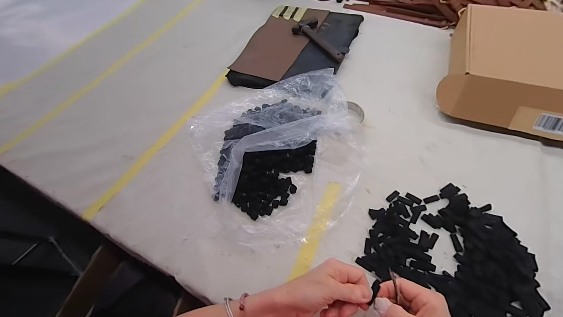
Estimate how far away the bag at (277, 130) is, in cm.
44.7
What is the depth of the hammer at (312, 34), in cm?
65.5
